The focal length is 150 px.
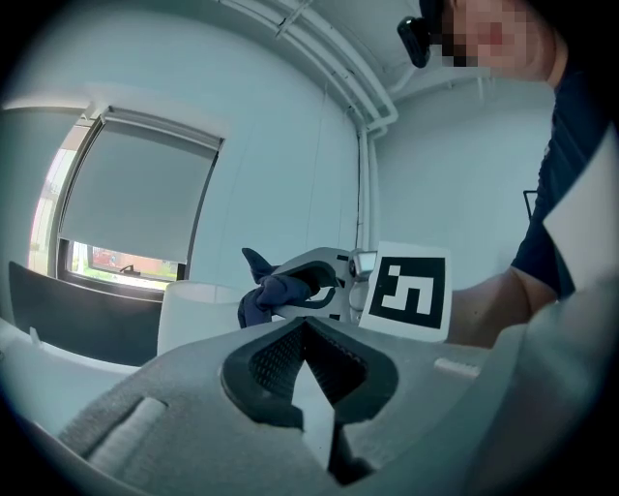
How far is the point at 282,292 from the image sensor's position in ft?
0.530

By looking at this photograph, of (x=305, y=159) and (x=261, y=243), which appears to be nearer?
(x=261, y=243)

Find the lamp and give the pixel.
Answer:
(192, 316)

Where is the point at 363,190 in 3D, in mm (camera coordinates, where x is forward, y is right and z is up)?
(1182, 469, 493)

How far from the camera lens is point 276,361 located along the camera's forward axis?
0.069m

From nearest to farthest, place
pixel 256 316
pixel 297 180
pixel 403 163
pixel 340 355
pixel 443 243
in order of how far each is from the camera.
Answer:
pixel 340 355, pixel 256 316, pixel 297 180, pixel 443 243, pixel 403 163

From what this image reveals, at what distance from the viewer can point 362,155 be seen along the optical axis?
1.244 meters

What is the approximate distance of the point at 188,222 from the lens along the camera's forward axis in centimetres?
54.4

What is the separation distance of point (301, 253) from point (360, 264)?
662 mm

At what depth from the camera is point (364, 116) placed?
1.202 metres

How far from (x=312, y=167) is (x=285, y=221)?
0.425m

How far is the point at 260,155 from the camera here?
0.634 metres

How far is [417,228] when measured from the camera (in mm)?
1029

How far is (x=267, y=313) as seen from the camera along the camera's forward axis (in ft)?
0.527

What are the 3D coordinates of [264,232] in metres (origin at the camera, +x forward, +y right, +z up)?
(0.646, -0.204, 0.063)

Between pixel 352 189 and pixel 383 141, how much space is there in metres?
0.841

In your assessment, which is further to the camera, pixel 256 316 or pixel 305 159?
pixel 305 159

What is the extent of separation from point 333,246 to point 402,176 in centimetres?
98.6
